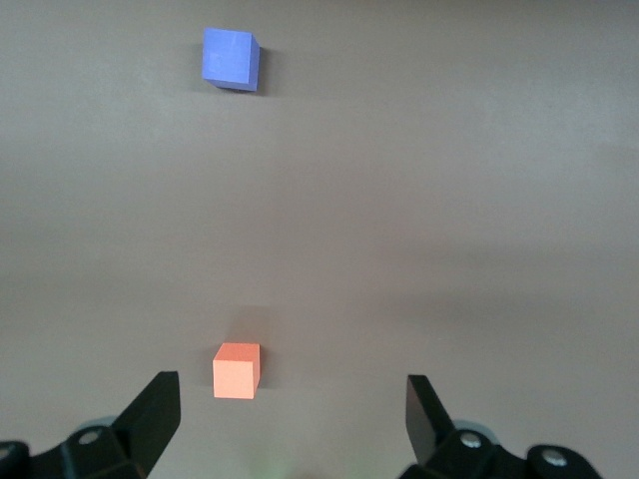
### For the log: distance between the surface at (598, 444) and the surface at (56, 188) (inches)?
38.8

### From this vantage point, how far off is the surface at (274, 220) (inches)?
23.0

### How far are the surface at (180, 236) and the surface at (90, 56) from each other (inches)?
11.0

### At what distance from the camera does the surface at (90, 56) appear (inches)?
21.1

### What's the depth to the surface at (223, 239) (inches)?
23.3

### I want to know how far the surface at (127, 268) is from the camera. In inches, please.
23.8

